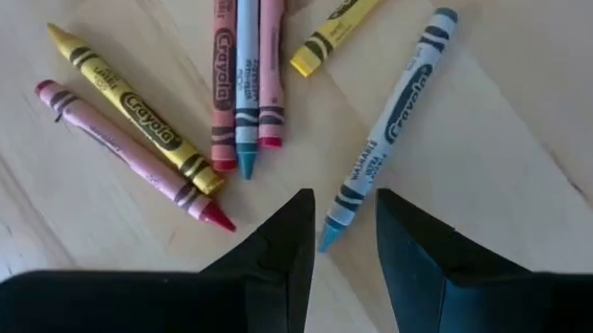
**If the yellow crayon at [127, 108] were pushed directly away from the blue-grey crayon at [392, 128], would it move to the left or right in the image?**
Left

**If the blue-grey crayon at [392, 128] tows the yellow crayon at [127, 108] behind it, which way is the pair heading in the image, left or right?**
Right

